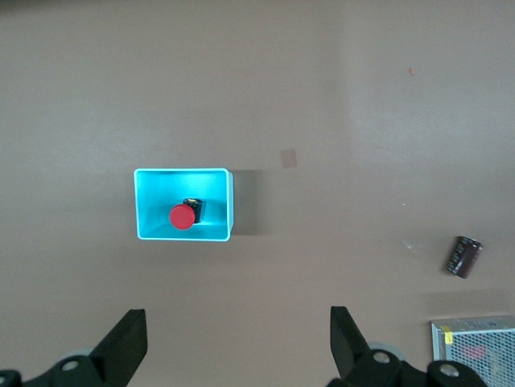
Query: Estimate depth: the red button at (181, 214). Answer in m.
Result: 0.456 m.
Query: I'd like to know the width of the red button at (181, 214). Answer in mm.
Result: 38 mm.
